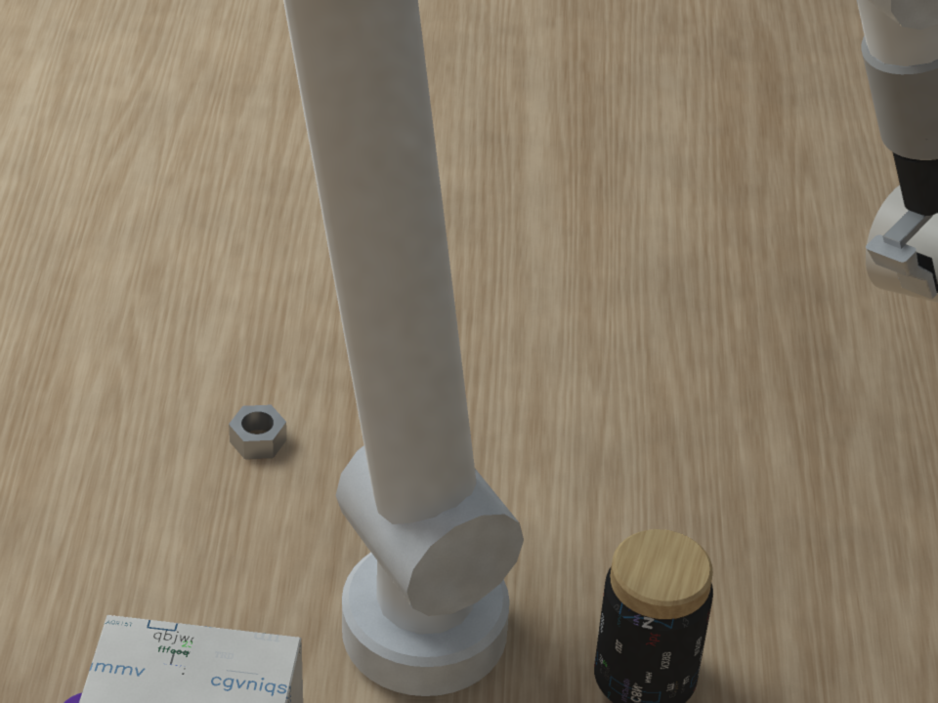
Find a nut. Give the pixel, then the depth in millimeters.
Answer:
(255, 422), 1335 millimeters

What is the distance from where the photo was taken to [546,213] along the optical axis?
4.967 ft

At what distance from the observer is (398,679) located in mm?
1176

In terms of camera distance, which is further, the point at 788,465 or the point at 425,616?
the point at 788,465

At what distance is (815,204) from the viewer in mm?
1534

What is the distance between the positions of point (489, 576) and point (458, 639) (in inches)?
2.05

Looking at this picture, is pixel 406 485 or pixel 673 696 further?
pixel 673 696

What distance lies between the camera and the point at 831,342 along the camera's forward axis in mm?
1423

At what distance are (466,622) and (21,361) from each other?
0.39 m

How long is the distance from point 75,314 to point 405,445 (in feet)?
1.42

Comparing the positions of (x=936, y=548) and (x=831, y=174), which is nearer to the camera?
(x=936, y=548)

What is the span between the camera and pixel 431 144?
93.9cm

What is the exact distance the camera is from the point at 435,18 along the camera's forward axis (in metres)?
1.69

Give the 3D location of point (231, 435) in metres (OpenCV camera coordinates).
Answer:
(-0.154, 0.055, 1.324)

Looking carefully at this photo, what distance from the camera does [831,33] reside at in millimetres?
1700

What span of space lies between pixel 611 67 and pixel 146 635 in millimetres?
797

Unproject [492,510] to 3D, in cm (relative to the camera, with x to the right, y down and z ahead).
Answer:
(1.3, 8.6, 111.4)

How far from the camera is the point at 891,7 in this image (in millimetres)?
1087
